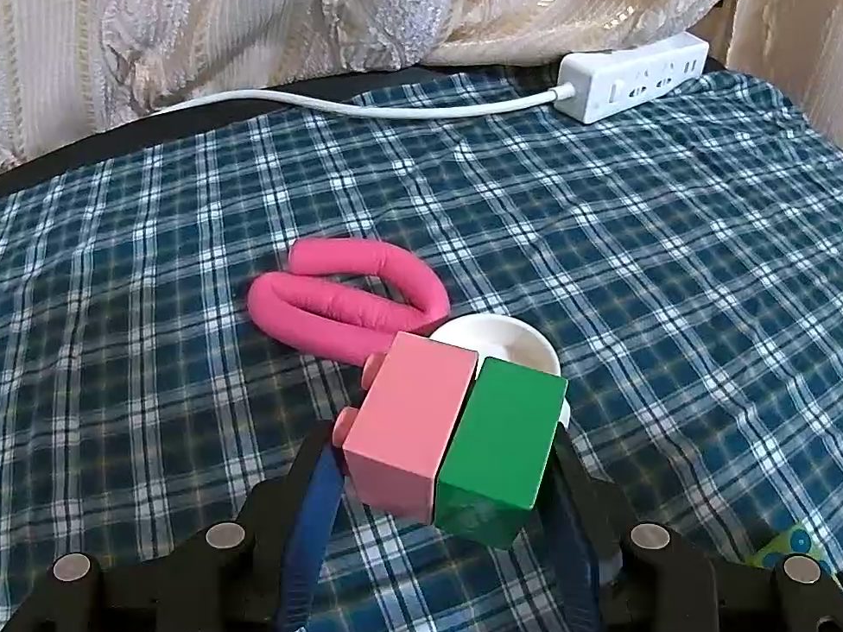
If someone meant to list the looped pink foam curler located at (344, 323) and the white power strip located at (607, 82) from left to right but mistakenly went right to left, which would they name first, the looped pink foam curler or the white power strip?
The white power strip
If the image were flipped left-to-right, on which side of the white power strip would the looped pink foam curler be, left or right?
Right
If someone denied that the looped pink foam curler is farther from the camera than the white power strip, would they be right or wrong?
Right
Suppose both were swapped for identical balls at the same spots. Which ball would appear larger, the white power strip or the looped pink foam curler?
The looped pink foam curler
